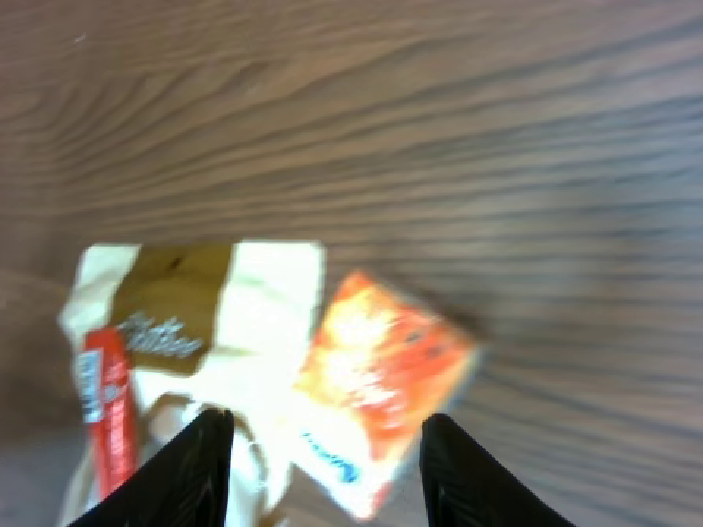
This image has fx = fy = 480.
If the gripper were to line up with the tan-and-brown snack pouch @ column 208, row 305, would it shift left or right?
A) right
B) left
B
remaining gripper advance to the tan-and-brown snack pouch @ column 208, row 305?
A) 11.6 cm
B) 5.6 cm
A
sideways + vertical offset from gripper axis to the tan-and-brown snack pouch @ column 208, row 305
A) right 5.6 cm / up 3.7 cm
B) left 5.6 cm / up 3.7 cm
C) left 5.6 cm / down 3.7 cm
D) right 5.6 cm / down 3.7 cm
C
